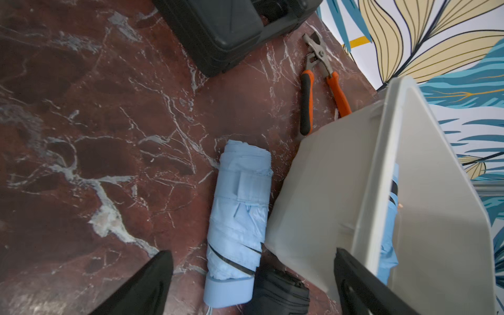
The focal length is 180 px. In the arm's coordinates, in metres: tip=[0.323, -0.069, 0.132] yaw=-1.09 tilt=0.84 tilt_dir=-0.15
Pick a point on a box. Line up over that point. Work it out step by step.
Box: at (327, 190)
Going straight down, the gripper lands at: (192, 223)
Offset right in the image ≈ 0.097 m
Offset up in the image ≈ 0.033 m
Image right, in the arm's axes = (cos(yaw), sin(yaw)) = (cos(-1.09), sin(-1.09)) = (0.462, -0.887)
Image up, in the arm's axes = (-sin(yaw), cos(yaw)) = (0.887, 0.462)
Move = offset right * image right + offset up * image up = 0.097 * (0.462, -0.887) + 0.033 * (0.887, 0.462) = (0.074, -0.071) m
Target = tip + move = (0.323, -0.069) + (0.074, -0.071) = (0.397, -0.140) m
Distance to move = sqrt(0.074^2 + (-0.071)^2) = 0.103 m
Lined up before the move (within 0.02 m)? 0.103 >= 0.02, so no
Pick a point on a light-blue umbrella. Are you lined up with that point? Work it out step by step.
Light-blue umbrella: at (240, 207)
Going straight down, the gripper lands at: (192, 223)
Offset right in the image ≈ 0.037 m
Offset up in the image ≈ 0.017 m
Image right, in the arm's axes = (cos(yaw), sin(yaw)) = (cos(-1.09), sin(-1.09)) = (0.462, -0.887)
Image up, in the arm's axes = (-sin(yaw), cos(yaw)) = (0.887, 0.462)
Move = offset right * image right + offset up * image up = 0.037 * (0.462, -0.887) + 0.017 * (0.887, 0.462) = (0.032, -0.025) m
Target = tip + move = (0.323, -0.069) + (0.032, -0.025) = (0.355, -0.094) m
Distance to move = sqrt(0.032^2 + (-0.025)^2) = 0.041 m
Lined up (within 0.02 m)? 0.041 >= 0.02, so no
